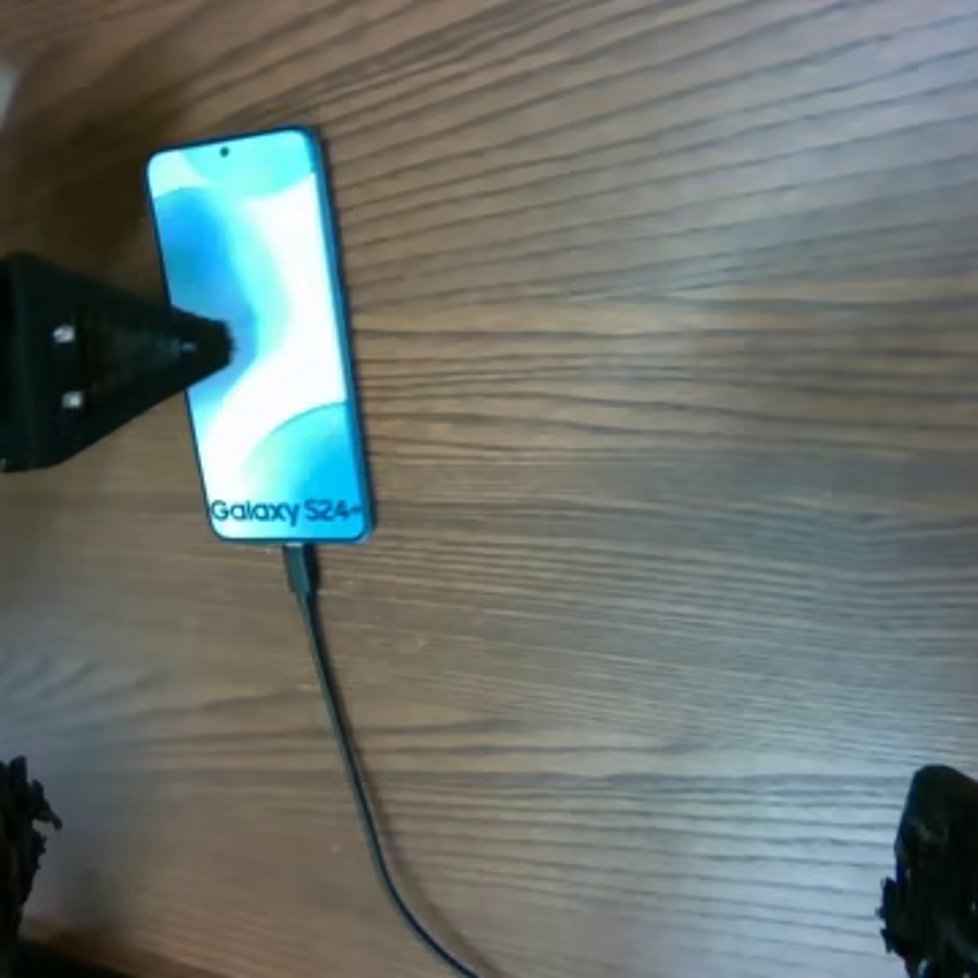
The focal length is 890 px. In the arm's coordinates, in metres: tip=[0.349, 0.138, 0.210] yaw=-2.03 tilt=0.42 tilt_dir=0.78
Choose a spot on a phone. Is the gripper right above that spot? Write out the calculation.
Phone: at (240, 191)
Spot straight below the gripper: (741, 416)
Error right in the image ≈ -0.187 m
Error up in the image ≈ 0.071 m
Image right, in the arm's axes = (cos(yaw), sin(yaw)) = (cos(-2.03), sin(-2.03)) = (-0.443, -0.896)
Image up, in the arm's axes = (-sin(yaw), cos(yaw)) = (0.896, -0.443)
Move = error right × image right + error up × image up = -0.187 × (-0.443, -0.896) + 0.071 × (0.896, -0.443) = (0.146, 0.136) m
New position = tip + move = (0.349, 0.138) + (0.146, 0.136) = (0.495, 0.274) m
Distance to move = √(0.146² + 0.136²) = 0.200 m
Lined up (within 0.02 m)? 0.200 ≥ 0.02, so no
